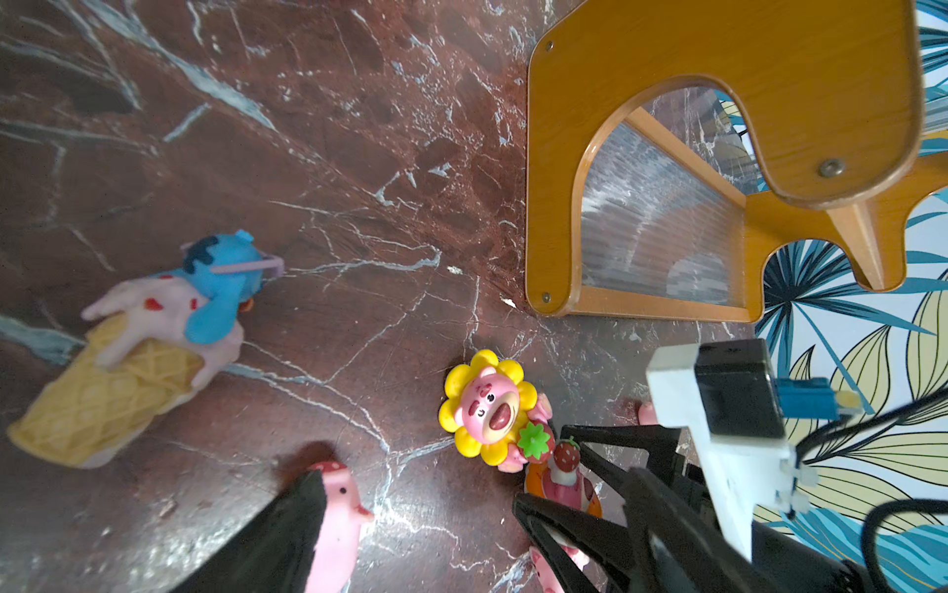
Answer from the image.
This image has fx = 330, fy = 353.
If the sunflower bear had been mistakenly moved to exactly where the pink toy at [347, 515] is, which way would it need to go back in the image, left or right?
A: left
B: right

B

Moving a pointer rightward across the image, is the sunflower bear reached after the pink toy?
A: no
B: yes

B

